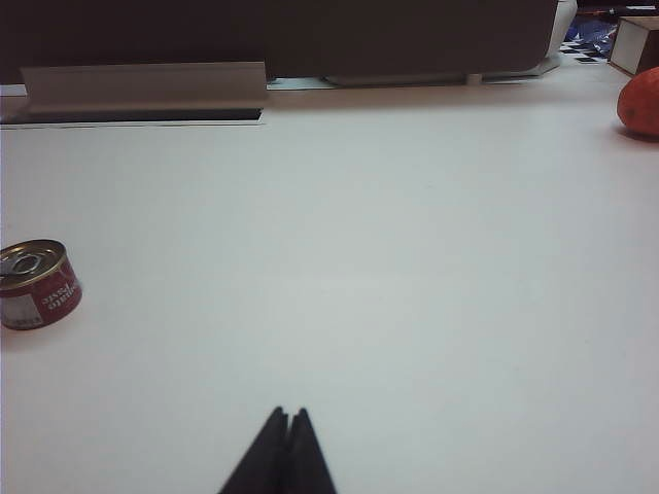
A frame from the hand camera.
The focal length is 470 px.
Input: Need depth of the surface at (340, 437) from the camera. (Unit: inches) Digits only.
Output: 9.4
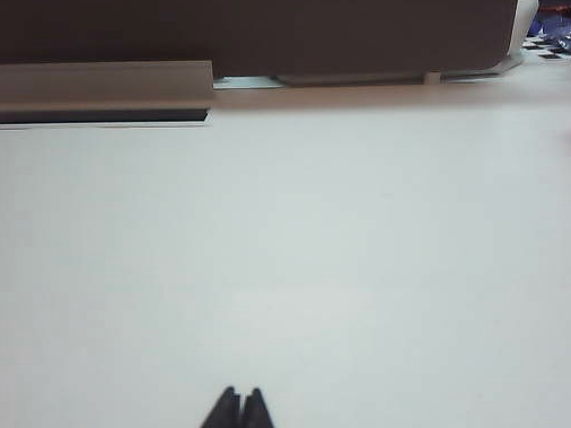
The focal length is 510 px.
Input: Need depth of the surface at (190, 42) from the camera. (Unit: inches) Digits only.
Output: 29.3
